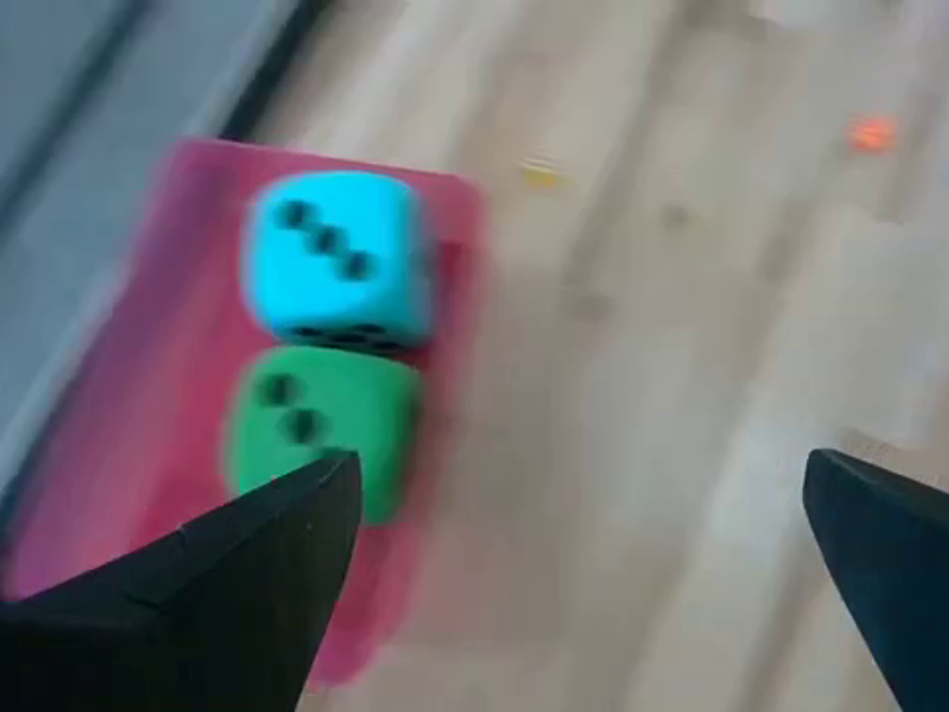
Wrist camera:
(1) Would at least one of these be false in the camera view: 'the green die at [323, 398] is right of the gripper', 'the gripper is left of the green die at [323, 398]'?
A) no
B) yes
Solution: B) yes
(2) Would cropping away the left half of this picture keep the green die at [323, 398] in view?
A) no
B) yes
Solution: A) no
